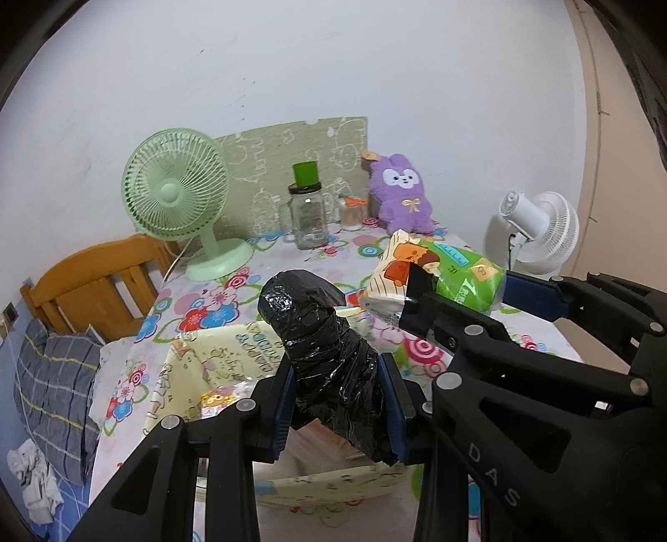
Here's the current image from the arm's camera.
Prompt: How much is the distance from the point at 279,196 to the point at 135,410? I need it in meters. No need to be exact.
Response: About 0.57 meters.

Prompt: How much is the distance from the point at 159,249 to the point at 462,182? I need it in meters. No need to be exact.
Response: About 0.91 meters.

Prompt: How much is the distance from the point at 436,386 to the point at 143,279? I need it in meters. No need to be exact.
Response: About 0.83 meters.

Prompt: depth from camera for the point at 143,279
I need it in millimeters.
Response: About 621 millimeters.

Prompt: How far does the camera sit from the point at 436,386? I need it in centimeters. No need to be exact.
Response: About 6 centimeters.

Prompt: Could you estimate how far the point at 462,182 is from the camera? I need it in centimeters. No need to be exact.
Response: About 68 centimeters.

